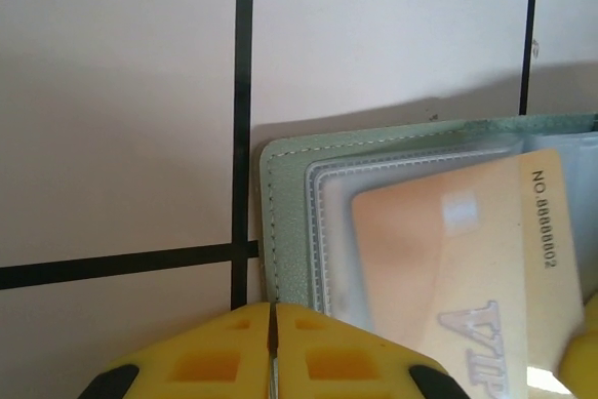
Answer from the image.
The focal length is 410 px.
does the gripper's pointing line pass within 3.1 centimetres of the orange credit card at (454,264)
No
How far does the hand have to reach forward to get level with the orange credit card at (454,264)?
Around 15 millimetres
